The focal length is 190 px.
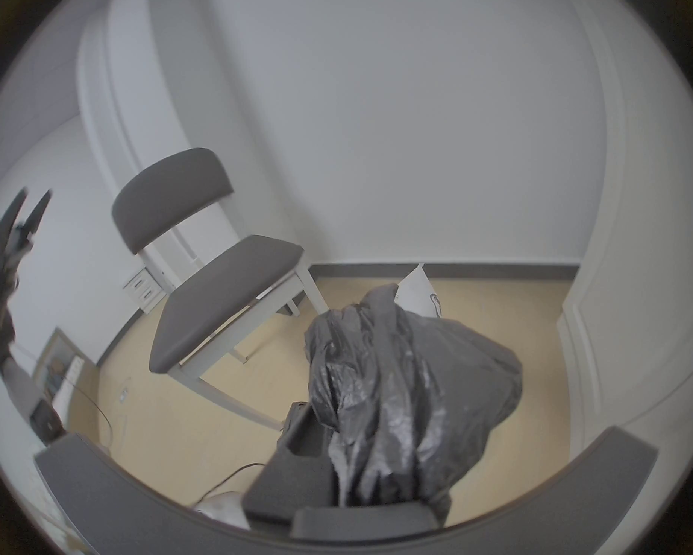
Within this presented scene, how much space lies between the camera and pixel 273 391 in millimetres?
614

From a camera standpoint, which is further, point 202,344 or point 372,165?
point 372,165

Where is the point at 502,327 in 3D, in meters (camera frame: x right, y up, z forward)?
(0.515, -0.162, 0.530)

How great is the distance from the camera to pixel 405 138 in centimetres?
49.4

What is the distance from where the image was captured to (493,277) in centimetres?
66.0

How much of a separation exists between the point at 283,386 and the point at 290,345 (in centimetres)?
17.8

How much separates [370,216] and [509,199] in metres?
0.482

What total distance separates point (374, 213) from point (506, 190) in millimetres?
456

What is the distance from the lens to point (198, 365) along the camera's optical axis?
0.291 meters

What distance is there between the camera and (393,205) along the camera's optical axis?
658 millimetres

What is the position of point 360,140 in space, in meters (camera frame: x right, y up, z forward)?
(0.047, 0.436, 0.547)

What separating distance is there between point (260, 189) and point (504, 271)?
3.367 ft

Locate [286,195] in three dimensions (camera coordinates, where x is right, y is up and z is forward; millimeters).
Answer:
(-262, 359, 800)

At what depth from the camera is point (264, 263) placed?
38.4 centimetres

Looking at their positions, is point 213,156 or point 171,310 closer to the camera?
point 171,310

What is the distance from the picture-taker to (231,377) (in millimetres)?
710

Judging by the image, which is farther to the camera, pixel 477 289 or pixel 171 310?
pixel 477 289

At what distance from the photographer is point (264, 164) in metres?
0.727

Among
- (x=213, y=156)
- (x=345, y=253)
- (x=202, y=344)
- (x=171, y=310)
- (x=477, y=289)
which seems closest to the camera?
(x=202, y=344)

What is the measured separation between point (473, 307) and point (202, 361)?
80.7 cm

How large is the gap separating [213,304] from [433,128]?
27.47 inches

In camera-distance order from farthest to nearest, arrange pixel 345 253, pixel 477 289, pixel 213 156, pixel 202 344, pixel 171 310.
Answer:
pixel 345 253, pixel 477 289, pixel 213 156, pixel 171 310, pixel 202 344

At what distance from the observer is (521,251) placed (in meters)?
0.552
